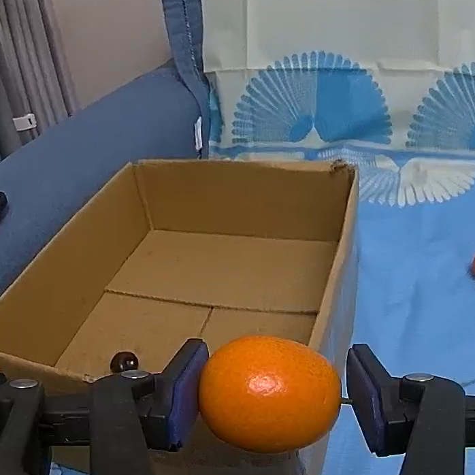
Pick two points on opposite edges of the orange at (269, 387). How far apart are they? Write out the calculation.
Physical span ≈ 3.0 cm
Endpoints: (267, 453), (272, 335)
Span in pixels = √((272 − 267)² + (453 − 335)²) = 118 px
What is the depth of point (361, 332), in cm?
51.4
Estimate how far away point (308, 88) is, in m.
0.802
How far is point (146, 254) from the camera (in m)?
0.612
